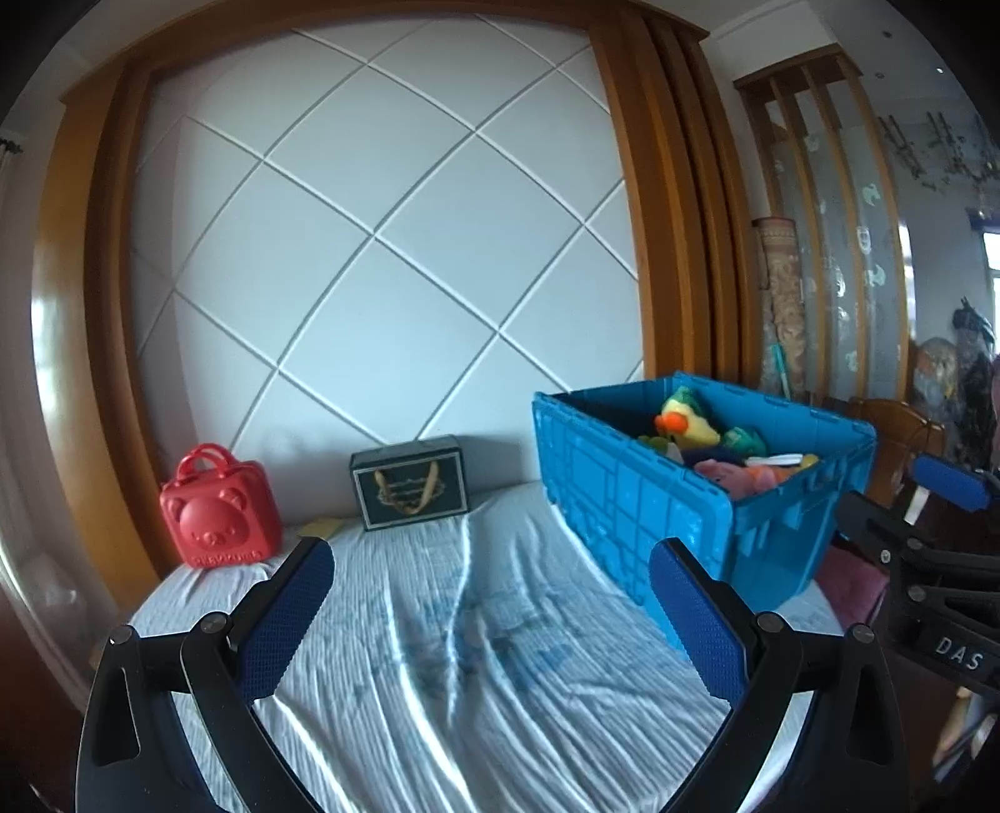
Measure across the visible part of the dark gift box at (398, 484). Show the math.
Physical span: about 27.4 cm
Edge pixels: (355, 493), (463, 472)
Apparent span = sqrt((463 - 355)^2 + (493 - 472)^2) = 110 px
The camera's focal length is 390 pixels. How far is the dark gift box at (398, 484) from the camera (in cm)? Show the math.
Distance = focal length * physical span / apparent span = 390 * 27.4 / 110 = 97.1 cm
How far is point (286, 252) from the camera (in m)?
0.820
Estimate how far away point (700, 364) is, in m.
1.050
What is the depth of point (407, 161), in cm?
83.6
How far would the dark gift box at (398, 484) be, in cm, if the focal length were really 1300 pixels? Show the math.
Distance = focal length * physical span / apparent span = 1300 * 27.4 / 110 = 323.8 cm
